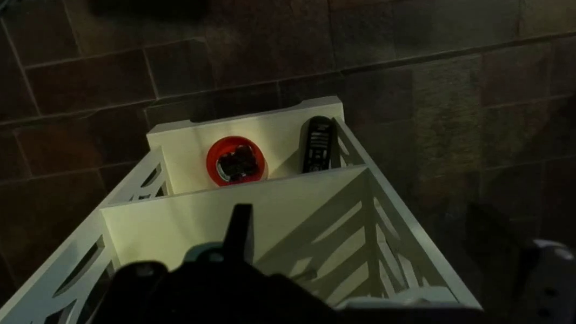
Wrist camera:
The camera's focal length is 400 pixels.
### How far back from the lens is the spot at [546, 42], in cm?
89.4 centimeters

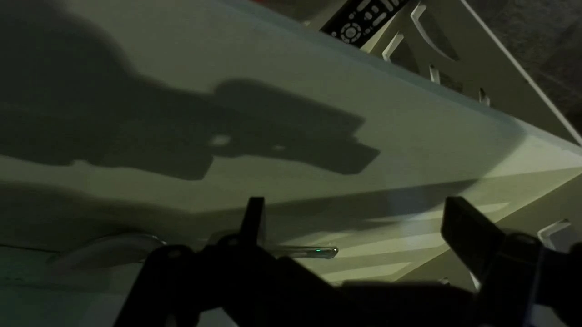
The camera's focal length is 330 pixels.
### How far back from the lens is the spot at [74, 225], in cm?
22.0 centimeters

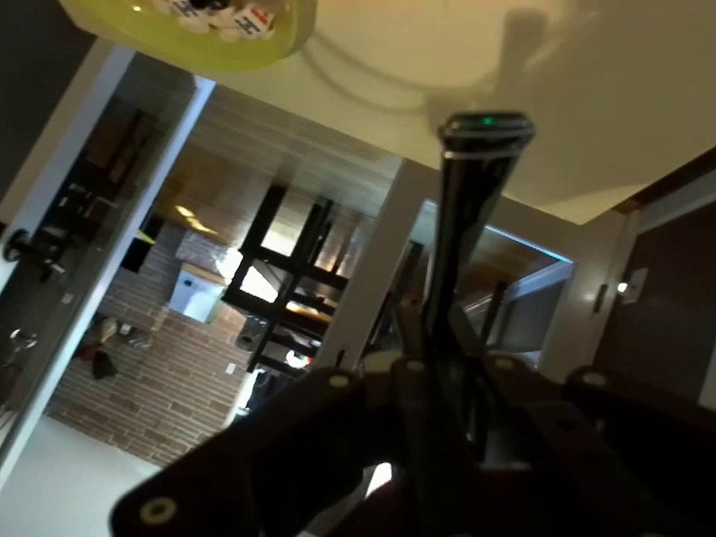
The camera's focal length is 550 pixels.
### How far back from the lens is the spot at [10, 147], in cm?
100.1 centimeters

